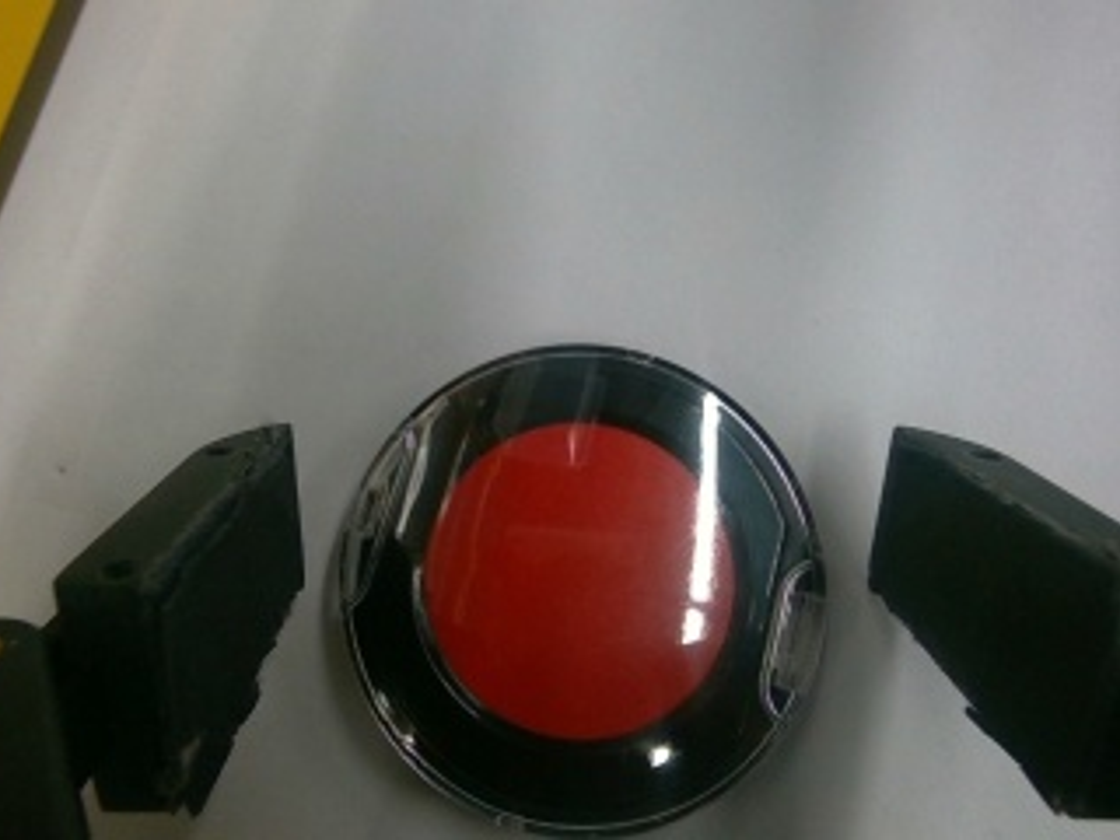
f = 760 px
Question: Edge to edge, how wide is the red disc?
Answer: Approximately 0.039 meters

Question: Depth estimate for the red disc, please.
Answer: Approximately 0.098 meters

